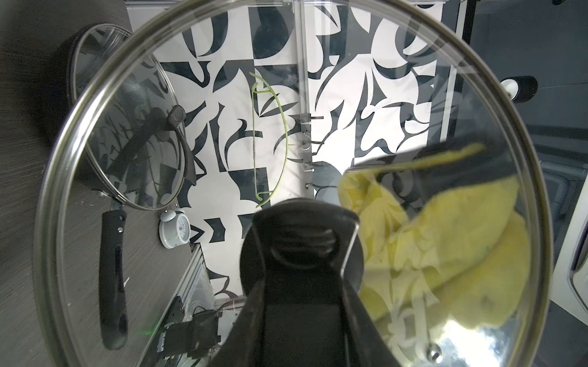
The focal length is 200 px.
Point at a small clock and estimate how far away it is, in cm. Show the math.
Pixel: (174, 223)
Opposite edges: (172, 210), (176, 246)
Span in the image = √((176 − 172)² + (246 − 210)²) = 36 px
Physical span ≈ 9.4 cm
Distance from the camera = focal length × physical span / span in the image = 200 × 9.4 / 36 = 52.2 cm
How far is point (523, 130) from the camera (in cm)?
11.8
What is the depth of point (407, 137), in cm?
79.7
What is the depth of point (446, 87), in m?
0.765
